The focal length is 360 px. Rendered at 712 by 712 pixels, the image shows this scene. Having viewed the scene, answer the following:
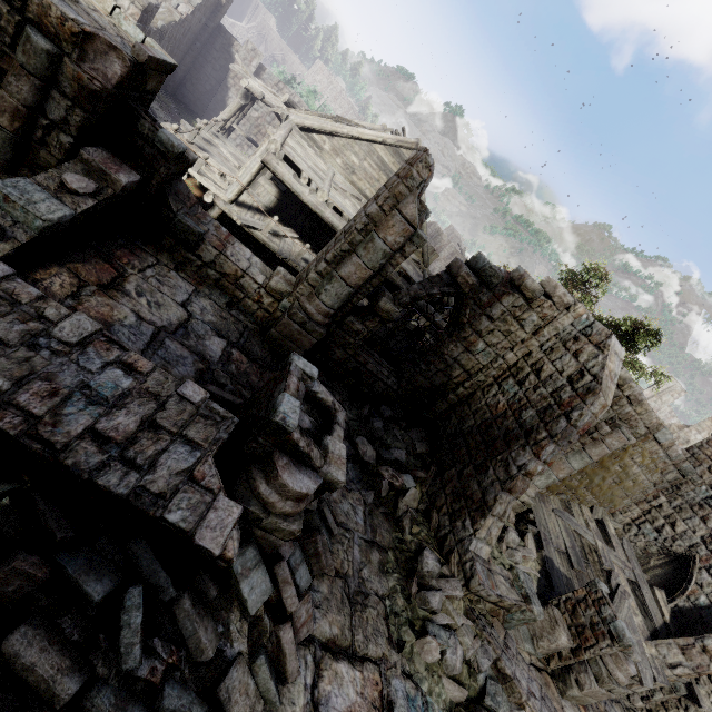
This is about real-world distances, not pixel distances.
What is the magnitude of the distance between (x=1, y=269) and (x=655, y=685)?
18.1 m

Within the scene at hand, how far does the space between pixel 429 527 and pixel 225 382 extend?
5.75 m

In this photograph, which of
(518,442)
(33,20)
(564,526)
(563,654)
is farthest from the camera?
(564,526)

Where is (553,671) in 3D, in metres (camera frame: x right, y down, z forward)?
(4.88, 7.80, 8.80)

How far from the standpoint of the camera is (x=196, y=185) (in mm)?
17578

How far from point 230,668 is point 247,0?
317 ft

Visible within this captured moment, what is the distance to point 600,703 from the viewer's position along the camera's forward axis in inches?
380

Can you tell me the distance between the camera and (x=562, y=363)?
28.3ft

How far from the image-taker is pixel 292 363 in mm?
4891

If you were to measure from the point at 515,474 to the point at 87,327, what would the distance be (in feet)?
26.3

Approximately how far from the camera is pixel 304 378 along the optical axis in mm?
5035

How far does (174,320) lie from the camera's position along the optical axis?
681cm

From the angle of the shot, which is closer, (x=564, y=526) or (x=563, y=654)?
(x=563, y=654)

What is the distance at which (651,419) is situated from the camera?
11.5 meters

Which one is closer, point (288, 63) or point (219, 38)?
point (219, 38)

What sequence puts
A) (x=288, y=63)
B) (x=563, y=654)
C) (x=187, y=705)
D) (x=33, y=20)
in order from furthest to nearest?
(x=288, y=63), (x=563, y=654), (x=33, y=20), (x=187, y=705)

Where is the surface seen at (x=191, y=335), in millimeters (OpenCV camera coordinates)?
(-3189, -400, 6918)

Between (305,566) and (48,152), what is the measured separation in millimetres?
7920

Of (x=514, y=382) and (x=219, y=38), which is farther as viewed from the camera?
(x=219, y=38)

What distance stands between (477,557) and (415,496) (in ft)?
5.73

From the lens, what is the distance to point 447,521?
27.1 feet

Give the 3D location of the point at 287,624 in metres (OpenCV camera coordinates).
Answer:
(-0.84, 3.31, 4.39)

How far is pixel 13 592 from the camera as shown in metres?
3.01
